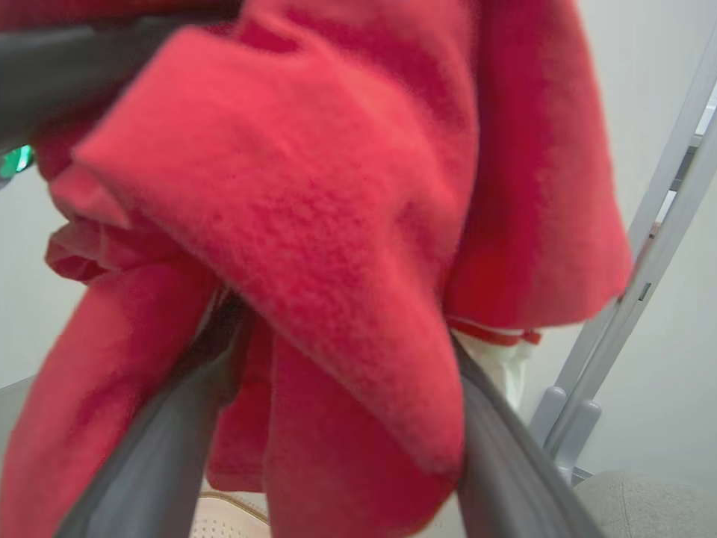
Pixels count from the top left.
Query: is the camera less than 400 mm away from the point at (x=650, y=360)
(Y/N)
Result: N
Query: For the log: distance between the point at (x=646, y=457) and the point at (x=25, y=249), in mm? Number only.
Result: 1251
Query: The point at (x=328, y=42) and the point at (x=708, y=198): which one is nearer to the camera?
Result: point at (x=328, y=42)
Query: what's the real distance the point at (x=650, y=360) to the point at (x=328, y=42)
In mm, please. Number only.
Result: 889
Query: The point at (x=646, y=457) farther than the point at (x=454, y=31) by, in mm? Number only.
Result: 695
